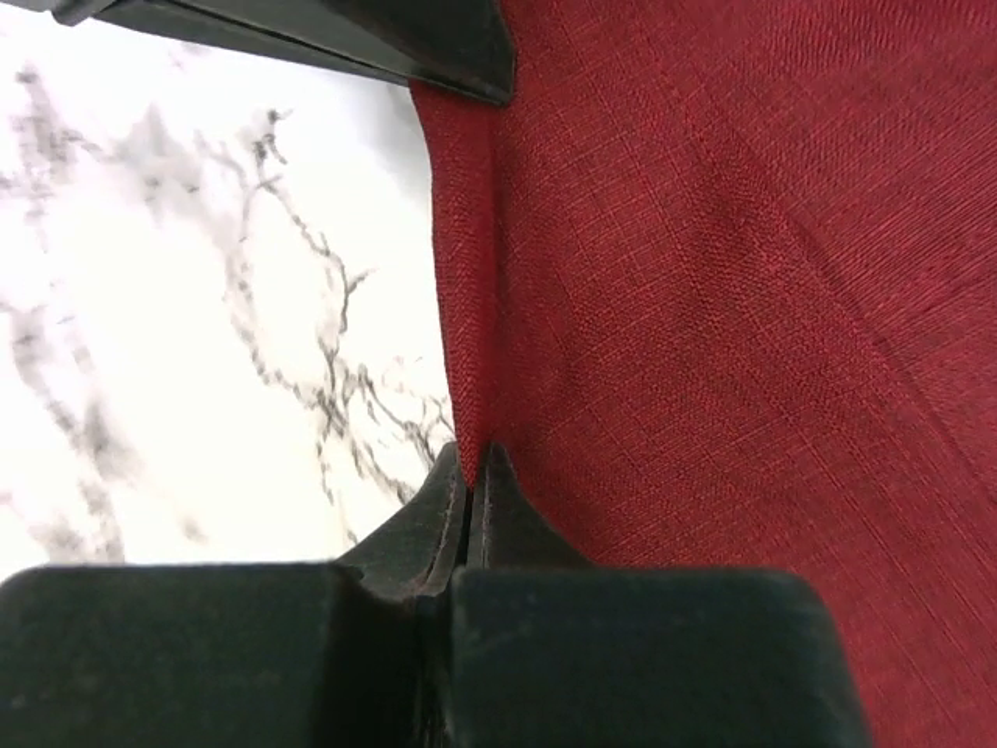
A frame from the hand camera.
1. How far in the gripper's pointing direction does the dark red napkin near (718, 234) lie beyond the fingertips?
roughly 33 mm
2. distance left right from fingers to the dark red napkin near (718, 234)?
56 mm right
